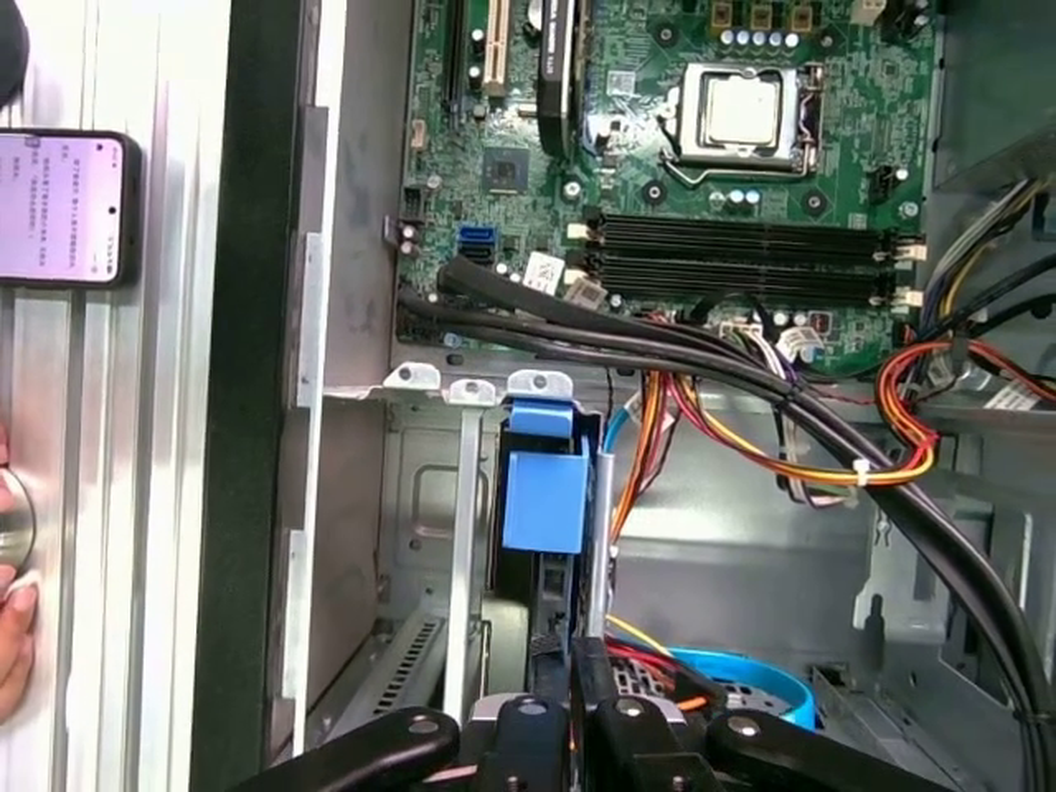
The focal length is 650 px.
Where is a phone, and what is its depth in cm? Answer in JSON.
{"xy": [71, 210], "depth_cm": 32.9}
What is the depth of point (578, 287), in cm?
25.4
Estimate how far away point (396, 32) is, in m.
0.29
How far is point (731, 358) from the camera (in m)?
0.25
